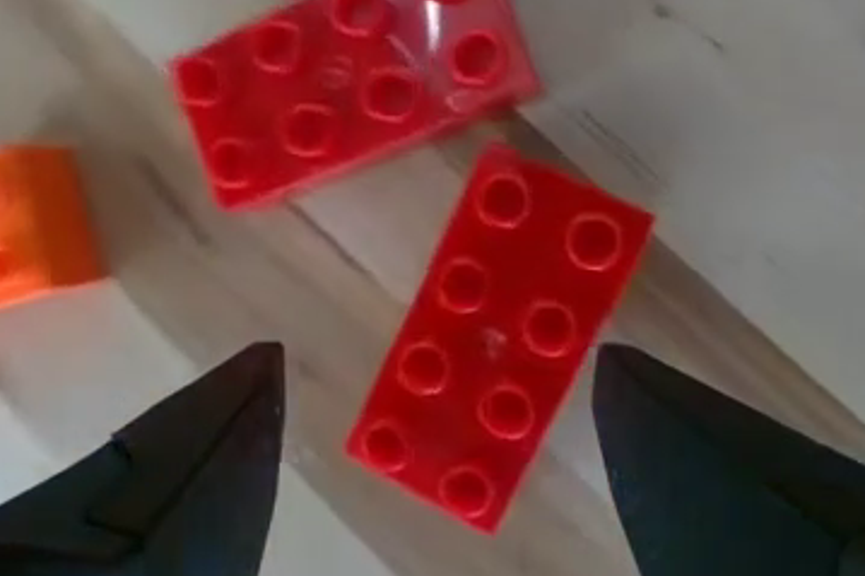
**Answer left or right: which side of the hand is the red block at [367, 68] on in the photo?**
left

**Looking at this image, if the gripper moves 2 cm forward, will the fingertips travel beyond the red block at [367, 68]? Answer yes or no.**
no

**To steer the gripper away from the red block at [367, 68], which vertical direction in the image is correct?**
down

